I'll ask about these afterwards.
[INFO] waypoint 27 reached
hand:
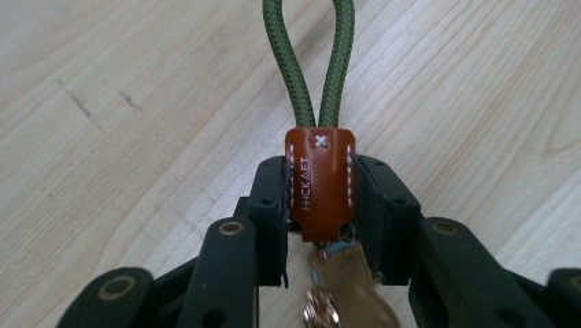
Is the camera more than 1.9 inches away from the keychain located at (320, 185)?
yes

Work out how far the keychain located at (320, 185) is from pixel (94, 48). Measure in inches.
approximately 6.0 inches

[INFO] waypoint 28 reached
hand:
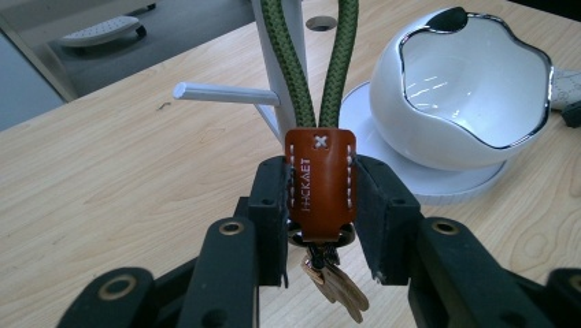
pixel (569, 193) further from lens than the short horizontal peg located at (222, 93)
yes

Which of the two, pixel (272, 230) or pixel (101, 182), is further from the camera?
pixel (101, 182)

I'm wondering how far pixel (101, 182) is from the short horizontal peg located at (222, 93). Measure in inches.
approximately 9.8 inches

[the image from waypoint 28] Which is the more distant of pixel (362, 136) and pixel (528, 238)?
pixel (362, 136)

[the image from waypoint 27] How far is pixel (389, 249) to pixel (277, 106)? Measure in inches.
approximately 3.6 inches

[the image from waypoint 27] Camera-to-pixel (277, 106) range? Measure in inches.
approximately 5.8 inches

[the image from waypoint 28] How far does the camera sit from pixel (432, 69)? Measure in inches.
approximately 10.7 inches

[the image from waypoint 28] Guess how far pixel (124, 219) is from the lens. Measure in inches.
approximately 10.8 inches

